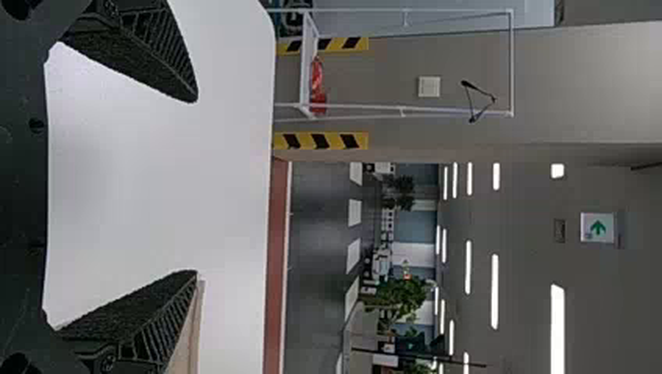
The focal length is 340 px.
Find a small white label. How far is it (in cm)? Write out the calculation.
Position in the image: (598, 222)
Edge pixels: (598, 214), (598, 242)
Size in pixels = 242 - 214 = 28 px
True size ≈ 21.9 cm
Depth = focal length * true size / size in pixels = 340 * 21.9 / 28 = 265.9 cm
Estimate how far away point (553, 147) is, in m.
1.982
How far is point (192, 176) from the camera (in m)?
0.354
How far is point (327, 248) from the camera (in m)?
4.789
